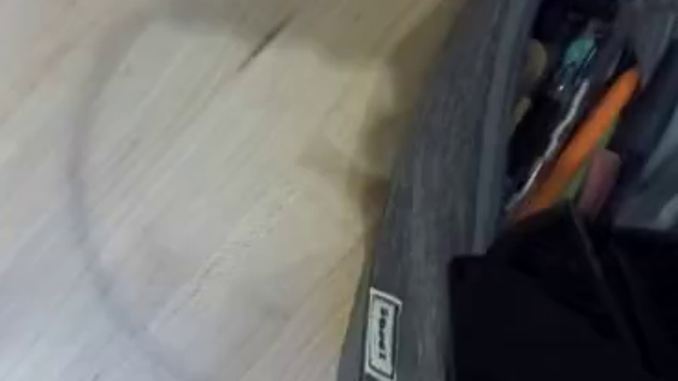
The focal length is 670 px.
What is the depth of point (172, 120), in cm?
29.6
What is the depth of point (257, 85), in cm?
30.0
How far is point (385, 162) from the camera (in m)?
0.311
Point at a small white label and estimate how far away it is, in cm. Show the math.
Location: (382, 302)
Edges: (379, 379), (385, 293)
Size in the image = √((385 − 379)² + (379 − 293)²) = 86 px
True size ≈ 3.6 cm
Depth = focal length × true size ÷ size in the image = 670 × 3.6 ÷ 86 = 28.0 cm
